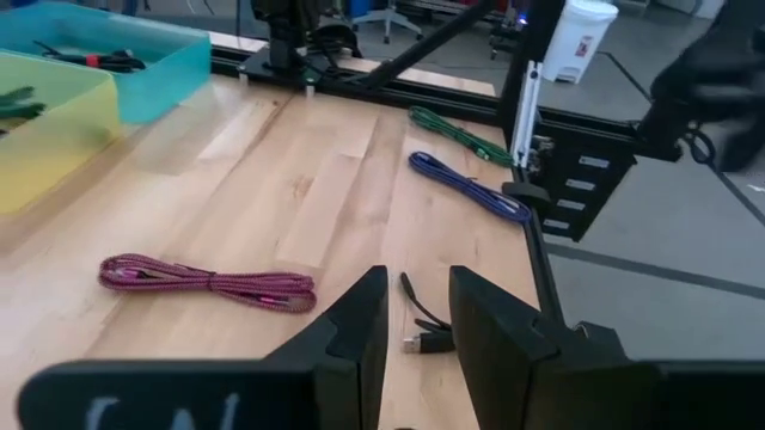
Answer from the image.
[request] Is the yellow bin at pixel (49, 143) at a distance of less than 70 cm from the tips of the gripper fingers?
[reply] yes
